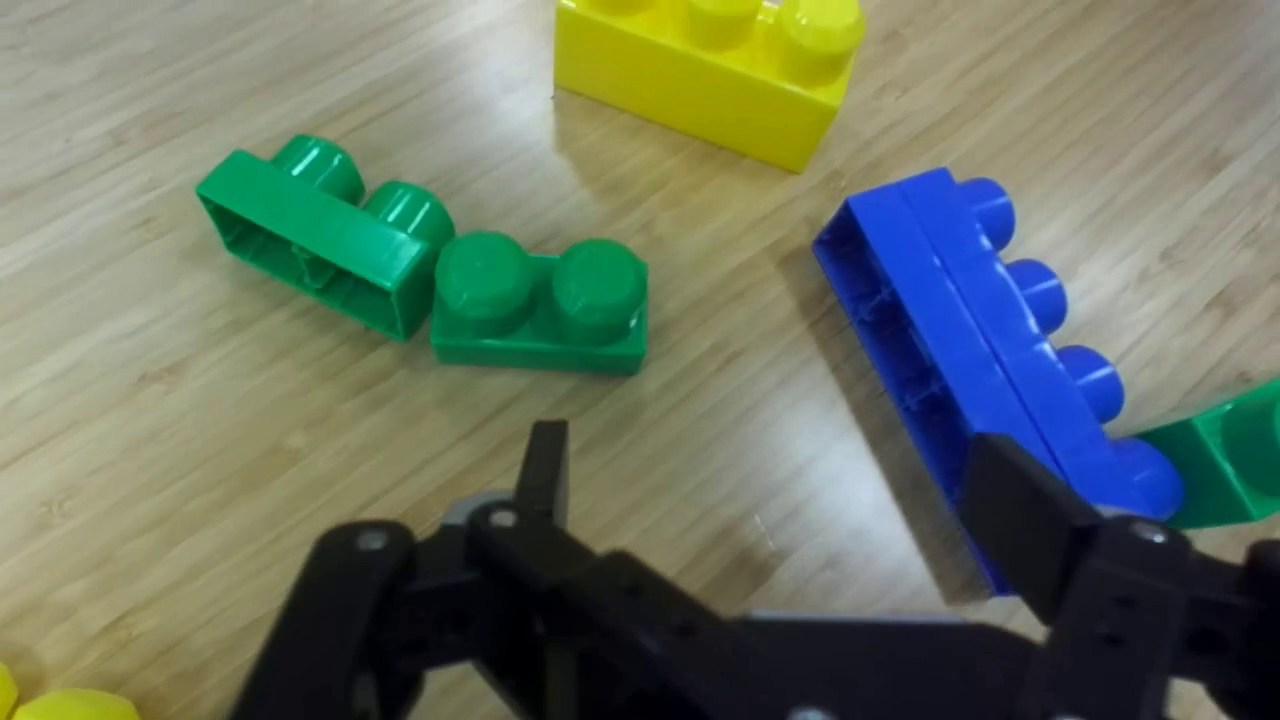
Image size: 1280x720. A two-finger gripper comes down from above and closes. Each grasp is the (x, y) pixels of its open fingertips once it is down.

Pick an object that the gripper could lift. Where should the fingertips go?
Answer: [[536, 398], [546, 248]]

